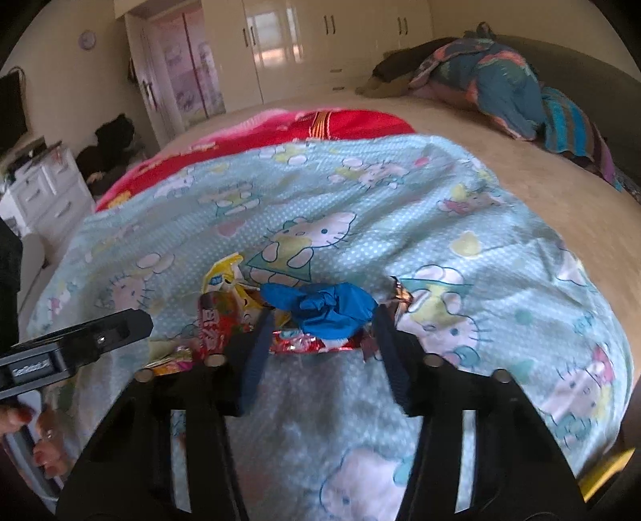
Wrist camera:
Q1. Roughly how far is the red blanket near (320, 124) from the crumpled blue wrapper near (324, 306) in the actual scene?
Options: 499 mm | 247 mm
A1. 499 mm

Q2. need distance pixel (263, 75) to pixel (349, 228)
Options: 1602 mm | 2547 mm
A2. 2547 mm

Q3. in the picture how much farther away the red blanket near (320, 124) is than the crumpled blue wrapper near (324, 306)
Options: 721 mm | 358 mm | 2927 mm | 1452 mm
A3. 358 mm

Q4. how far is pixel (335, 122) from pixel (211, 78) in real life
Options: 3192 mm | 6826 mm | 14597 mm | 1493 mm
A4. 3192 mm

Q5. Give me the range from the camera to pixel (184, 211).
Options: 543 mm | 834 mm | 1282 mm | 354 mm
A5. 354 mm

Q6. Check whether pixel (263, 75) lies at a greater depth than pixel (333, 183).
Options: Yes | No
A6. Yes

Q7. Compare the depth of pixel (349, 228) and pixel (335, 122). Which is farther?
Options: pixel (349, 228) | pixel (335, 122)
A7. pixel (335, 122)

